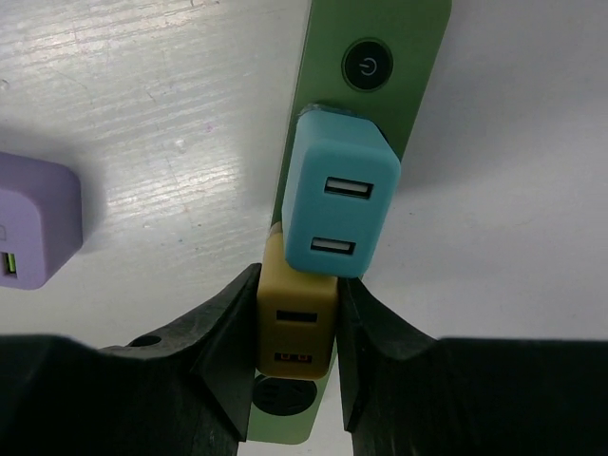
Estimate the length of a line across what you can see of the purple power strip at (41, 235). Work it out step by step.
True span ≈ 5.2 cm
Edges: (41, 161), (41, 286)
Apparent span = 286 − 161 = 125 px
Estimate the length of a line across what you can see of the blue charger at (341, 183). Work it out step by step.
True span ≈ 4.8 cm
Edges: (325, 274), (354, 117)
Apparent span = √((354 − 325)² + (274 − 117)²) = 160 px
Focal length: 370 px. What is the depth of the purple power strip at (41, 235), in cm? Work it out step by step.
Distance from the camera = focal length × true span ÷ apparent span = 370 × 5.2 ÷ 125 = 15.4 cm
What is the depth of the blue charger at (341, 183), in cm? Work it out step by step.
Distance from the camera = focal length × true span ÷ apparent span = 370 × 4.8 ÷ 160 = 11.1 cm
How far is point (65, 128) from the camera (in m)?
0.149
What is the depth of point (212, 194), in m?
0.167
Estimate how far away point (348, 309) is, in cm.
9.8
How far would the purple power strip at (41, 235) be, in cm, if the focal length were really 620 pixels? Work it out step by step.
Distance from the camera = focal length × true span ÷ apparent span = 620 × 5.2 ÷ 125 = 25.8 cm
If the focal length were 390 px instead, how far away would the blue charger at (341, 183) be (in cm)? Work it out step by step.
Distance from the camera = focal length × true span ÷ apparent span = 390 × 4.8 ÷ 160 = 11.7 cm
